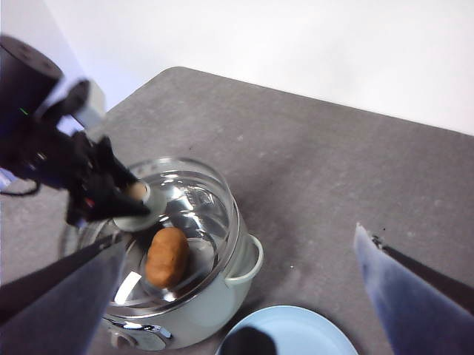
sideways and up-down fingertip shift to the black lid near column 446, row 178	no black lid in this image
end effector to the steamer near column 215, row 289 axial	22.3 centimeters
can see the orange-brown potato	yes
